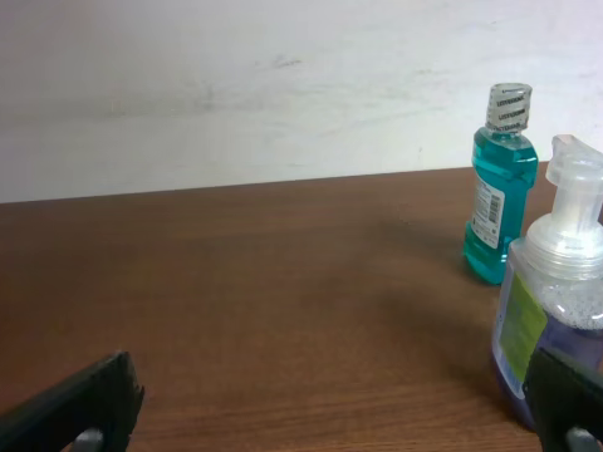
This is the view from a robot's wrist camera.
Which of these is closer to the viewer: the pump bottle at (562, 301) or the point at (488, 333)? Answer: pump bottle at (562, 301)
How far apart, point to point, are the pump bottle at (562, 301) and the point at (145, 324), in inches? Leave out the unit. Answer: 13.2
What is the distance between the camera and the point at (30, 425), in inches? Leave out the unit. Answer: 2.6
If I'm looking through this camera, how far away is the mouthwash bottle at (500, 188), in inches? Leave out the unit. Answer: 12.8
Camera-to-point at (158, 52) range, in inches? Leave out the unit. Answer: 21.9
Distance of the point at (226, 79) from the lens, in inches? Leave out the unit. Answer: 22.5
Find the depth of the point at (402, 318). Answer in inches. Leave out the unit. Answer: 13.7
